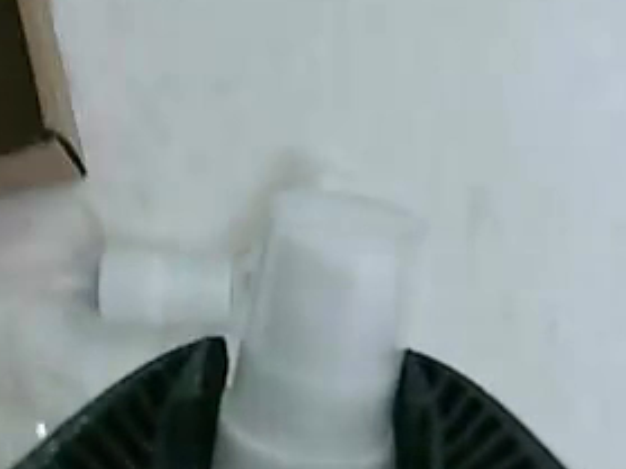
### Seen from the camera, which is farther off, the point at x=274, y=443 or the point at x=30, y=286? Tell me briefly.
The point at x=30, y=286 is further.

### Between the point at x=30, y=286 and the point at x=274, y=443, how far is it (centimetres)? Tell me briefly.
~20cm

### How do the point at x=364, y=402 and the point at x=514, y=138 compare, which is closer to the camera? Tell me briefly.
Pretty sure it's the point at x=364, y=402.

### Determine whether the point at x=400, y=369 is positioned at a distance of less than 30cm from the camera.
yes

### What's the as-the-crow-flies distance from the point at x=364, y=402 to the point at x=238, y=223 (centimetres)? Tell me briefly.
Looks like 20cm.

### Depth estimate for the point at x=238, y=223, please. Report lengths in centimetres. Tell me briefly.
32cm, roughly.

